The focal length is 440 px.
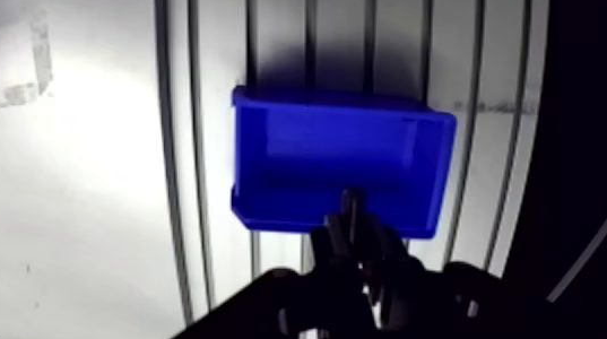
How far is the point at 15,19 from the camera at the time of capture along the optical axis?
32.0cm

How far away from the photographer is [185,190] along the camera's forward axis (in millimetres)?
401

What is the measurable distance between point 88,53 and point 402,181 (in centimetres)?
30.7

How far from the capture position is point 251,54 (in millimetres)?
364

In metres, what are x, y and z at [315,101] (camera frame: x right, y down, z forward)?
(0.009, -0.050, 0.315)

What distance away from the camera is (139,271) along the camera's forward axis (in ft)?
1.376

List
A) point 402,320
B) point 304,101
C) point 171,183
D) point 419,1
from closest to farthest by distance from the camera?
1. point 402,320
2. point 304,101
3. point 419,1
4. point 171,183

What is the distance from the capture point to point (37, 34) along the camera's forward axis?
328mm

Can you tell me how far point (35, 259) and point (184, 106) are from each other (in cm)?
25.3

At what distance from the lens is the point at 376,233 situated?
159 mm

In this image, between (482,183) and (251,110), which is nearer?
(251,110)

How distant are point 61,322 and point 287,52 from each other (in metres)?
0.410

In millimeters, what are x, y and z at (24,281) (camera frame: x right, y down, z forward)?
(-330, 132, 424)

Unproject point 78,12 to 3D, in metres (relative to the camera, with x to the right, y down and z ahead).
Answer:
(-0.194, -0.140, 0.324)

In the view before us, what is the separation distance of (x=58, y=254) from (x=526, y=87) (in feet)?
1.671

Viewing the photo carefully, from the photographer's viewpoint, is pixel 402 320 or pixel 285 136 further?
pixel 285 136

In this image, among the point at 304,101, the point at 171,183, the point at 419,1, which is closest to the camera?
the point at 304,101

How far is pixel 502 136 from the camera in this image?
385 millimetres

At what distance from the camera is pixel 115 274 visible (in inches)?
16.54

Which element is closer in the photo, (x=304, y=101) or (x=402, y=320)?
(x=402, y=320)

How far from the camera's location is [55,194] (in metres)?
0.385

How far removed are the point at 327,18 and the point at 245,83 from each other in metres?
0.089

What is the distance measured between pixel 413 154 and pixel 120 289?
1.094ft
